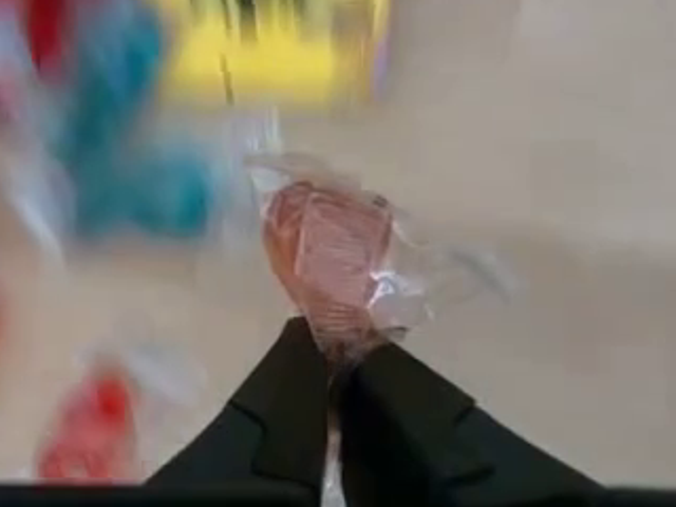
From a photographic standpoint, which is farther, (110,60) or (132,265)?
(132,265)

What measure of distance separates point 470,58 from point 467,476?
0.138 m

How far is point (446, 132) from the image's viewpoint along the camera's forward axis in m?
0.183

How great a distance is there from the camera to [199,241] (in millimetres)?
190

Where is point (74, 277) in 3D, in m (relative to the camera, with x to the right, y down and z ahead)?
(-0.077, 0.007, 0.194)

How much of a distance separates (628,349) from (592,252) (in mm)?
29

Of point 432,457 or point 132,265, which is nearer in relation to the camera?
point 432,457

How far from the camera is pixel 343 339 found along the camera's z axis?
0.095 m

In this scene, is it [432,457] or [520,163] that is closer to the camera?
[432,457]

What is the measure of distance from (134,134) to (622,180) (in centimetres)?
12.7

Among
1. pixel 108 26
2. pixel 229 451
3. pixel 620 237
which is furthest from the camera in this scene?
pixel 620 237

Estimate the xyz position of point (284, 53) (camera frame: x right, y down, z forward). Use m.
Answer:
(-0.014, -0.050, 0.169)

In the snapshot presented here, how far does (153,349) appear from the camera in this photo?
20.1cm

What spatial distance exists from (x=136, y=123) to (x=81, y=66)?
20 millimetres

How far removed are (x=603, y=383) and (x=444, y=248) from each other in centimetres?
5.8

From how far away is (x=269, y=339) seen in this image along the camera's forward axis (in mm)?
200

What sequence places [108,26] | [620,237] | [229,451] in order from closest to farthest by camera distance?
1. [229,451]
2. [108,26]
3. [620,237]

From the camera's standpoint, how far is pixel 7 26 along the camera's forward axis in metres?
0.160

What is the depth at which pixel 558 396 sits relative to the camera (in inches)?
7.90

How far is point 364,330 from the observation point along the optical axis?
0.318 ft

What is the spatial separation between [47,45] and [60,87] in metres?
0.011

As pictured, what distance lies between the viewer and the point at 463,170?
0.610 ft

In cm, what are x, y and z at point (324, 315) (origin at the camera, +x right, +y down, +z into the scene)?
(-0.2, 0.9, 9.8)
